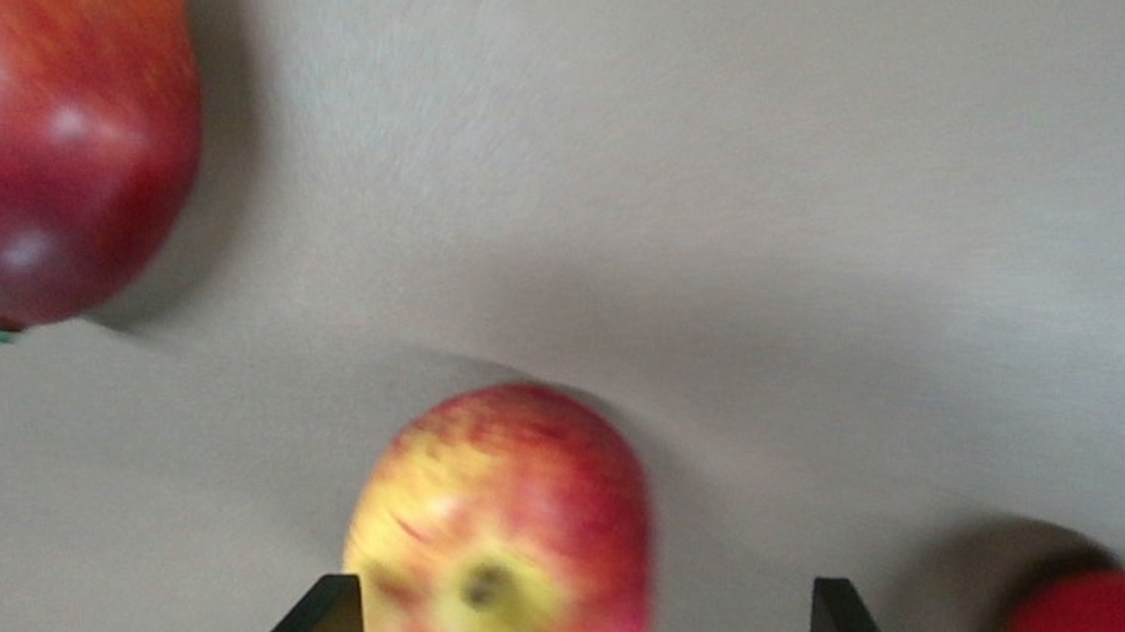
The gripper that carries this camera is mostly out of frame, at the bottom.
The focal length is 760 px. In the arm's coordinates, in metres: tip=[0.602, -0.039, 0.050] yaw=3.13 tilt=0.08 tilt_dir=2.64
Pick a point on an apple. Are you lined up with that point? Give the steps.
Apple: pixel (501, 552)
Going straight down, the gripper lands at: (586, 619)
Gap right in the picture ≈ -0.016 m
Gap up in the picture ≈ 0.021 m
Picture right, in the arm's axes = (cos(yaw), sin(yaw)) = (cos(3.13), sin(3.13)) = (-1.000, 0.012)
Picture up, in the arm's axes = (-sin(yaw), cos(yaw)) = (-0.012, -1.000)
Move = gap right * picture right + gap up * picture up = -0.016 * (-1.000, 0.012) + 0.021 * (-0.012, -1.000) = (0.016, -0.021) m
Target = tip + move = (0.602, -0.039) + (0.016, -0.021) = (0.618, -0.060) m
Length of the move = sqrt(0.016^2 + (-0.021)^2) = 0.026 m
Lined up (within 0.02 m)? 0.026 >= 0.02, so no
